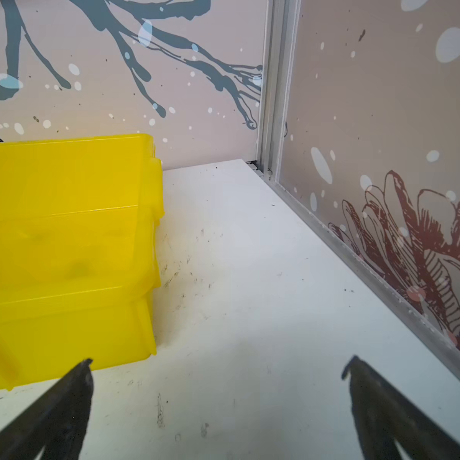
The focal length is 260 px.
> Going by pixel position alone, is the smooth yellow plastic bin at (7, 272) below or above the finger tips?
above
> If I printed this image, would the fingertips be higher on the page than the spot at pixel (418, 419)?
yes
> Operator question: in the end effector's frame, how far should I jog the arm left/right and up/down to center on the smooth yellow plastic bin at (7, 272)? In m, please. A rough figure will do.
left 0.23 m, down 0.08 m
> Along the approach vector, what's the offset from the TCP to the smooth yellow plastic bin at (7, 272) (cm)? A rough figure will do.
16 cm
